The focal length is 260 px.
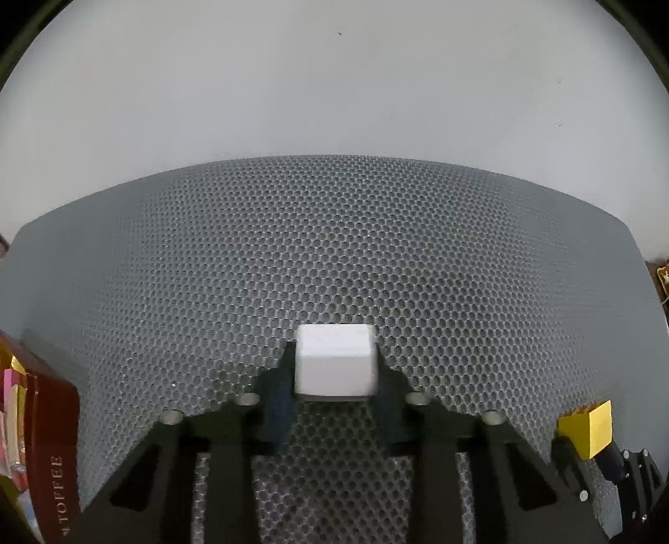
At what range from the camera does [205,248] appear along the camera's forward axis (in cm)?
18.4

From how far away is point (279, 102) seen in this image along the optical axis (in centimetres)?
22.9

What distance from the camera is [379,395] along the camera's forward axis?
8.9 cm

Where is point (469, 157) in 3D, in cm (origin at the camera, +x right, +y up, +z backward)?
(17.3, 15.9, -26.8)

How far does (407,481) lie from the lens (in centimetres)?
10.7

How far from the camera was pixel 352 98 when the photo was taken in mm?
227

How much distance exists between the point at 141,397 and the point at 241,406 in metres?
0.114

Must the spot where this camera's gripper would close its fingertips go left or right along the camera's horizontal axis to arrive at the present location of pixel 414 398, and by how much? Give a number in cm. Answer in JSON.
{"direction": "right", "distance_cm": 2.9}

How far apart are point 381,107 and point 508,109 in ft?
0.534

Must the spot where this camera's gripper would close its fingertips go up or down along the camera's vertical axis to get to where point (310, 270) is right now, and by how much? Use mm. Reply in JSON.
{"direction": "up", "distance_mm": 42}

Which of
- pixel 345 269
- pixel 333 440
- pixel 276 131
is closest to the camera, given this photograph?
pixel 333 440

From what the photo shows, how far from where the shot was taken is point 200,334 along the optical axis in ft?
0.490

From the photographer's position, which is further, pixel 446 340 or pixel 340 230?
pixel 340 230

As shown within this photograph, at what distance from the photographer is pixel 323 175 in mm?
230

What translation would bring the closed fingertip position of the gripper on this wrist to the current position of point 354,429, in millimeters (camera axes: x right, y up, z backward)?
(11, -45, 7)

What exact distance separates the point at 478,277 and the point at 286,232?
5.90 inches

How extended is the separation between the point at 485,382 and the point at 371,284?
0.331 ft

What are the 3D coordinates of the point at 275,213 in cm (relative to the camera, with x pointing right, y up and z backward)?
(-4.7, 5.6, -20.1)

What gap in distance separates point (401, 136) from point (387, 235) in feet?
0.508

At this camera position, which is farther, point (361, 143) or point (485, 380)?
point (361, 143)

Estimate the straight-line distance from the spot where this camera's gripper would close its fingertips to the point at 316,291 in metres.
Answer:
0.047

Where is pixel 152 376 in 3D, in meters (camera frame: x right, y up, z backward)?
(-0.121, -0.063, -0.132)

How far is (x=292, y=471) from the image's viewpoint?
11.0 cm

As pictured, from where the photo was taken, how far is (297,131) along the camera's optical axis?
0.843 ft

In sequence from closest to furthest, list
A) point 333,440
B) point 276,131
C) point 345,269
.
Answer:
point 333,440 → point 345,269 → point 276,131

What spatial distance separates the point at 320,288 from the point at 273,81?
22.9cm

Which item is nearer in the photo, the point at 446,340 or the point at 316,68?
the point at 446,340
